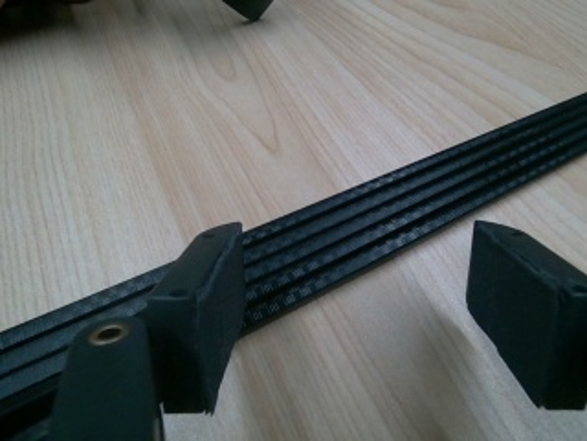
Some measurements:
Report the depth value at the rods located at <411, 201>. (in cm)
Roughly 12.7 cm.
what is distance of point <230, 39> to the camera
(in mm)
Roughly 192 mm.
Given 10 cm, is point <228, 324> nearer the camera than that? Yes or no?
Yes.
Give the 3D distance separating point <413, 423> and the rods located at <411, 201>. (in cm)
Roughly 6.5 cm.
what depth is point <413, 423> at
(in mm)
Roughly 95 mm.
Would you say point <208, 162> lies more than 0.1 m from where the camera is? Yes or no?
Yes.
